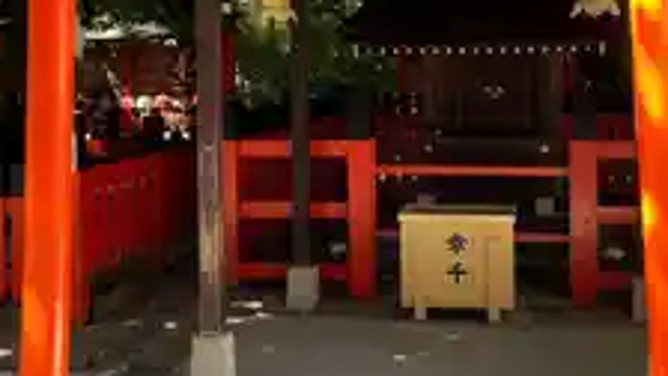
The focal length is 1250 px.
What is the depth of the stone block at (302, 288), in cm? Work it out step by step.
Endpoints: (302, 264), (302, 313)
True size ≈ 37.8 cm
Size in pixels = 313 − 264 = 49 px
Depth = focal length × true size ÷ size in pixels = 1250 × 37.8 ÷ 49 = 964.3 cm
